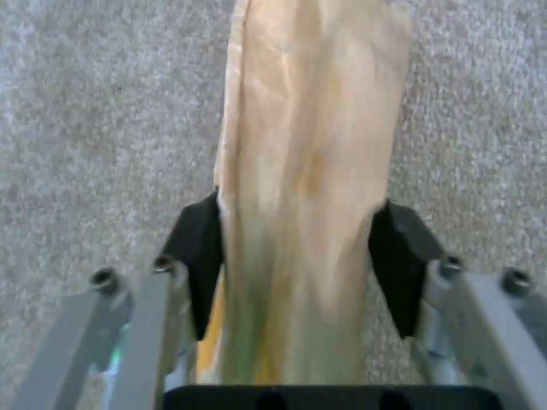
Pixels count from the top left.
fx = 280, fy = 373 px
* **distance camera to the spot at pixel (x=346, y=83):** 13.4 cm
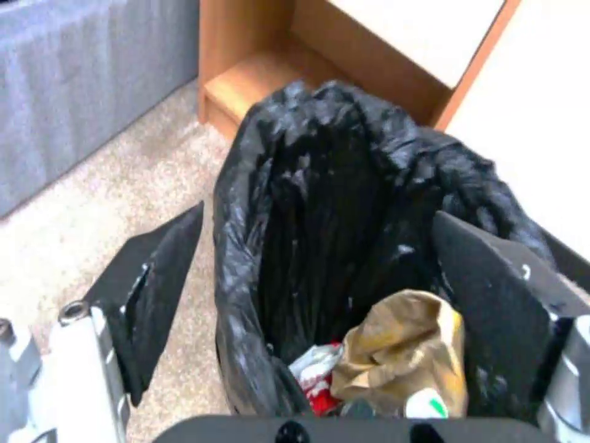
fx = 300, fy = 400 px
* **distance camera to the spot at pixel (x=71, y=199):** 46.4 cm
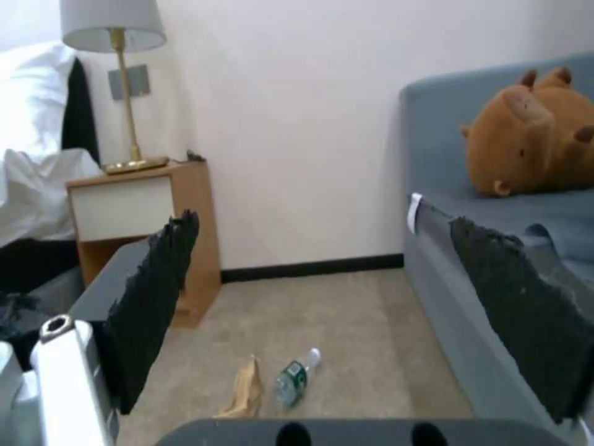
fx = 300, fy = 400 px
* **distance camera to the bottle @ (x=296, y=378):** 74.6 cm
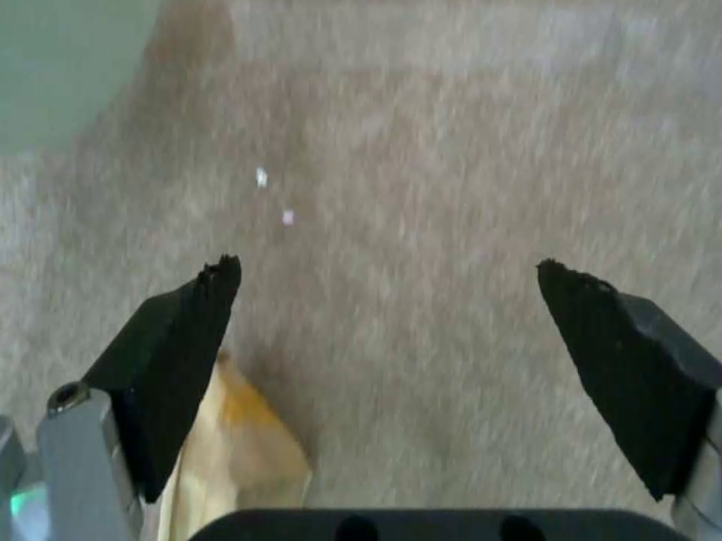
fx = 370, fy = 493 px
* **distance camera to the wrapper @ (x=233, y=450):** 17.4 cm
